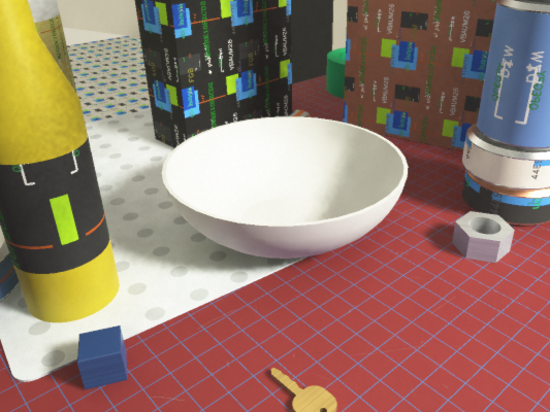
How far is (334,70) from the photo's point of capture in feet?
2.356

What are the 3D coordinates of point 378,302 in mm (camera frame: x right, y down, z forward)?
(72, 66, 364)

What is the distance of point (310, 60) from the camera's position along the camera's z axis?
217.1 cm

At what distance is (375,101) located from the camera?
1.960 feet

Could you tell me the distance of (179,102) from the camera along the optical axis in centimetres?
54.9

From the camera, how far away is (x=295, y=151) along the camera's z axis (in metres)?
0.505

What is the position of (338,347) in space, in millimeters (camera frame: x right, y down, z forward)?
(40, 88, 330)

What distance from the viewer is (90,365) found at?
11.93 inches

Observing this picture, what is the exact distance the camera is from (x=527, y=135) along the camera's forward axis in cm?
39.5

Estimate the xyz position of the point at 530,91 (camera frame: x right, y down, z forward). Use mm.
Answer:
(190, -85, 379)

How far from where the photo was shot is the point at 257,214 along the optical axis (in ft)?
1.502

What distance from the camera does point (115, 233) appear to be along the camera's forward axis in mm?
448
